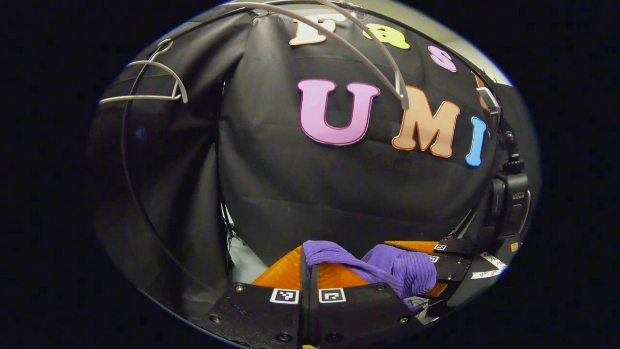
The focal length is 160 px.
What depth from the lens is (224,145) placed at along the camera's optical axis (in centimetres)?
56.3

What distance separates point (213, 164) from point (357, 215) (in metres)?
0.634

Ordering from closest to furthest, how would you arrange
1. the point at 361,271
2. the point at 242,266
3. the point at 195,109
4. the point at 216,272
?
the point at 361,271 → the point at 195,109 → the point at 216,272 → the point at 242,266

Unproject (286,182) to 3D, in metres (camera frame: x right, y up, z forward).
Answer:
(-0.086, -0.023, 0.558)

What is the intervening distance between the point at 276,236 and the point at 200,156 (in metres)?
0.493

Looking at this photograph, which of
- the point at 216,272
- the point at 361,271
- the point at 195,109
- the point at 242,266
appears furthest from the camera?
the point at 242,266

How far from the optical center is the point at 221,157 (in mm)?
572

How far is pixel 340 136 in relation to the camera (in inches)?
19.95

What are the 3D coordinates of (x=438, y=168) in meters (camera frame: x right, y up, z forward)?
(0.504, 0.038, 0.457)

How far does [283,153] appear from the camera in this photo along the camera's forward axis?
1.783ft

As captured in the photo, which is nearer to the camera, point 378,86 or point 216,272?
point 378,86

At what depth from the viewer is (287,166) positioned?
549mm

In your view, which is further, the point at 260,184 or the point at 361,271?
the point at 260,184

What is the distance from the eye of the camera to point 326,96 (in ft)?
1.579

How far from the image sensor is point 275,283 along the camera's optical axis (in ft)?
0.235

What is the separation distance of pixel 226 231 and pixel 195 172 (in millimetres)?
351

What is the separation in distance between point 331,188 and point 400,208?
0.987 feet

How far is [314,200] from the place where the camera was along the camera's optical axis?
56.1cm

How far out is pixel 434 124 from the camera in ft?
1.271

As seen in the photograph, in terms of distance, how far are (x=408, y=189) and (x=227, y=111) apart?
2.641ft

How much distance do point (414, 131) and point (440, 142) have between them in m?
0.130

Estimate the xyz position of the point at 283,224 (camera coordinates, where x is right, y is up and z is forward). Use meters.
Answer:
(-0.107, -0.214, 0.594)

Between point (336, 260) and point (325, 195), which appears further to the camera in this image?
point (325, 195)
